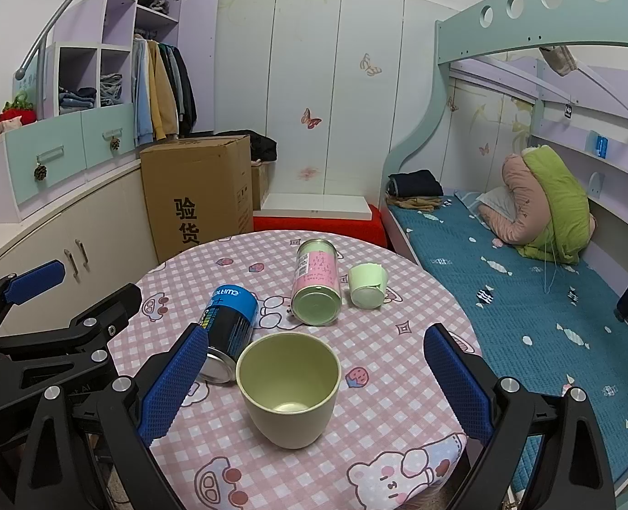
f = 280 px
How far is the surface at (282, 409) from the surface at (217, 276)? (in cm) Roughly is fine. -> Approx. 28 centimeters
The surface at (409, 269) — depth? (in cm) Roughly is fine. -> Approx. 51 centimeters
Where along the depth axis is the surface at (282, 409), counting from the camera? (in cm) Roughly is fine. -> Approx. 26 centimeters
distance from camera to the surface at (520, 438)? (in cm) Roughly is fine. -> Approx. 4 centimeters
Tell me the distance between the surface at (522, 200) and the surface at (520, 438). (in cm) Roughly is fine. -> Approx. 154 centimeters
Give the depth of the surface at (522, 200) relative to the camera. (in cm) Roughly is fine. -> Approx. 114 centimeters
